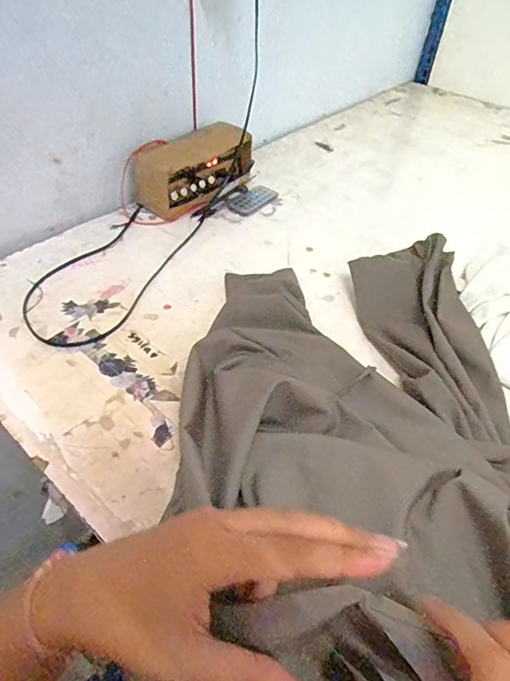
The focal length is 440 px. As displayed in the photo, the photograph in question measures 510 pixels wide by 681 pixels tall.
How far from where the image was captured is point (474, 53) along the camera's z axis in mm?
998

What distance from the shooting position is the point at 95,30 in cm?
50.7

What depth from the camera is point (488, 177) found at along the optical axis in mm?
756

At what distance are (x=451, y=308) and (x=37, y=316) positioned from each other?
0.457 metres

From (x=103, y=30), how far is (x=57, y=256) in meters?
0.268

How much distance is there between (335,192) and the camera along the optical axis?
717 mm

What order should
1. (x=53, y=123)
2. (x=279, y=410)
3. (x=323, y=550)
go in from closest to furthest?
1. (x=323, y=550)
2. (x=279, y=410)
3. (x=53, y=123)

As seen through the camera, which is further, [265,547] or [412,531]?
[412,531]

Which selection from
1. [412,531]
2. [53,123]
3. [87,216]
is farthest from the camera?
[87,216]

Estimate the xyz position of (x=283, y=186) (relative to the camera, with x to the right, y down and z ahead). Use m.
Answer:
(0.046, -0.248, 0.715)

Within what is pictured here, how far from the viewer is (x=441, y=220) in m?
0.663

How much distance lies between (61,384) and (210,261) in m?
0.241

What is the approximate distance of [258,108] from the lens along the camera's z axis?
765 mm

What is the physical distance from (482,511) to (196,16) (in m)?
0.661

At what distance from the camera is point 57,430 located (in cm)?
40.1

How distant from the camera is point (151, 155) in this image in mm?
596

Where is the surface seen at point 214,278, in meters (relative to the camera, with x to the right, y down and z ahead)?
(-0.051, -0.078, 0.554)

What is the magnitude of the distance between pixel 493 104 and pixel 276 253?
80.7 cm

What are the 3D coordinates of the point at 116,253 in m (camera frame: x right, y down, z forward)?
(-0.178, -0.111, 0.571)

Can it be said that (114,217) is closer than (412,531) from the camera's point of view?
No

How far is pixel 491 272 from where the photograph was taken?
0.556 metres

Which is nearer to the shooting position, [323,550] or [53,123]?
[323,550]

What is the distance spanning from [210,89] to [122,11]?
175mm
